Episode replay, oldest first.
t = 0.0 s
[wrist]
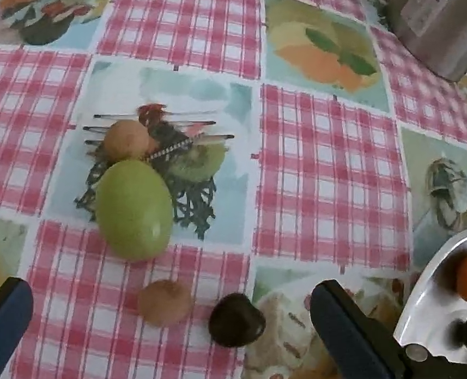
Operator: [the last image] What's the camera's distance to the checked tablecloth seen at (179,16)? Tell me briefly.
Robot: Around 241 mm.
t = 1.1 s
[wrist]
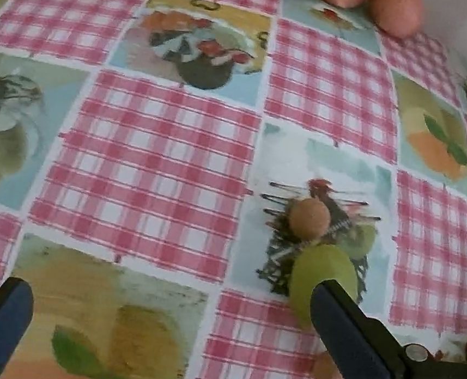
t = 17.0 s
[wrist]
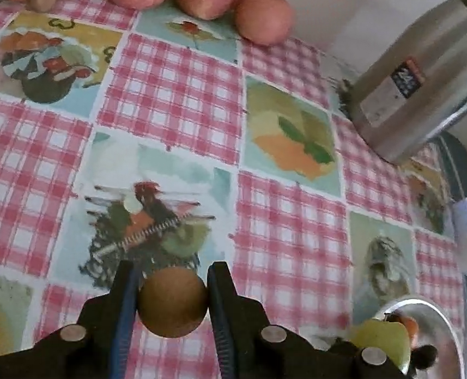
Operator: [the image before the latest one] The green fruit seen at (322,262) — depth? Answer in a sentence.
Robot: It's 172 mm away.
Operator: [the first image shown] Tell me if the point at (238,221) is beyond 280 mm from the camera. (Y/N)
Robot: N
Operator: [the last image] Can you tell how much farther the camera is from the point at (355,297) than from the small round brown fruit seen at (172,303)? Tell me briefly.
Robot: Around 177 mm deeper.
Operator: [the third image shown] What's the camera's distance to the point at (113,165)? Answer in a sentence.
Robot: The point at (113,165) sits about 232 mm away.
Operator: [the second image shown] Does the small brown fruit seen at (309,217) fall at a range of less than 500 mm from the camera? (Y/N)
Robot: Y
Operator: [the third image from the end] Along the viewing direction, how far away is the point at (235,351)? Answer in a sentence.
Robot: It's 170 mm away.
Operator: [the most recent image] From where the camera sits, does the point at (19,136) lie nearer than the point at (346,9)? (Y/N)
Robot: Y
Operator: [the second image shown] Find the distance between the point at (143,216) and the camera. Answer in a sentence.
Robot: I'd say 191 mm.
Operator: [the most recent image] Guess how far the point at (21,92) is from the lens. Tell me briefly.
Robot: Around 217 mm.
